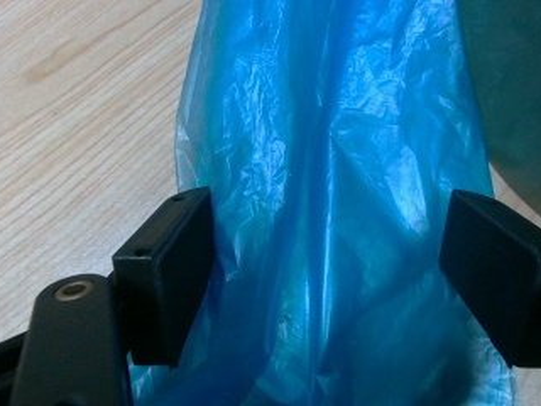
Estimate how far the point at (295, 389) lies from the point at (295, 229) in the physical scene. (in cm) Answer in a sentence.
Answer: It's about 3.8cm.
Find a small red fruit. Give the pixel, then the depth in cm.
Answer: I can't spot any small red fruit.
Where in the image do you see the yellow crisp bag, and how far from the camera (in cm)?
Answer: There isn't a yellow crisp bag in this view.
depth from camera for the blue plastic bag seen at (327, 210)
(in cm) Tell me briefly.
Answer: Approximately 9.5cm.
